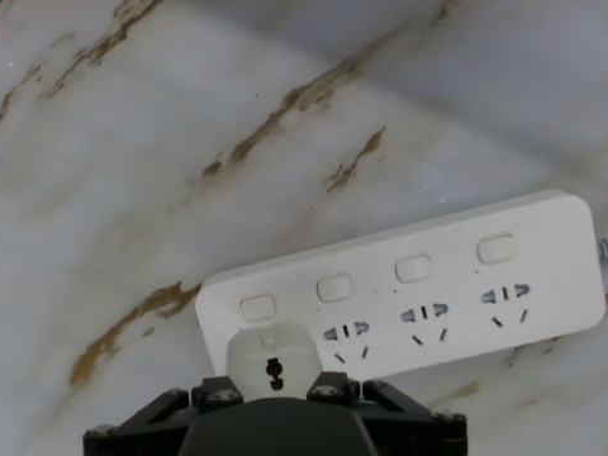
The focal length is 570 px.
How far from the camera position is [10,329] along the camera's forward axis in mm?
336

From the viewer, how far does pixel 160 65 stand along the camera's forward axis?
0.309 meters

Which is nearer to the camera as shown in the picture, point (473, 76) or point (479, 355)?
point (473, 76)

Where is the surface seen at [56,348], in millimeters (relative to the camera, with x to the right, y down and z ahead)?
(-149, 73, 338)

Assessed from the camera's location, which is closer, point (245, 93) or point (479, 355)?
point (245, 93)

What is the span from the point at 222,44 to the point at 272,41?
0.027 m

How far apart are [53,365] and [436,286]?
0.753ft

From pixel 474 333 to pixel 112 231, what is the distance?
209mm

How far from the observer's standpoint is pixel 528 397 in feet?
1.136

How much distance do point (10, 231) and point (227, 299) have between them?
0.134 meters

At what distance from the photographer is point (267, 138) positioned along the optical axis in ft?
1.039

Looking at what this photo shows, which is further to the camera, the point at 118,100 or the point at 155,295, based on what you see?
the point at 155,295

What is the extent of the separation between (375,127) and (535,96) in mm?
86

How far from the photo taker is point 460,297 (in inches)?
11.99

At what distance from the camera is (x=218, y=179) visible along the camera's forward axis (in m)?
0.320

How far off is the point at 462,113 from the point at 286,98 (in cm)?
9.6

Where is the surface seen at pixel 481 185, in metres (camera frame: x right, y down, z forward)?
(0.099, -0.023, 0.323)

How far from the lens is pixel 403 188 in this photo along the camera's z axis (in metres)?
0.322

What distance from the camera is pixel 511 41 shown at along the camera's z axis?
309mm

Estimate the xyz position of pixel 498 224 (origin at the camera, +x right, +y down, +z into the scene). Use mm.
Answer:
(99, -2, 297)

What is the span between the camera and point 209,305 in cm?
30.8
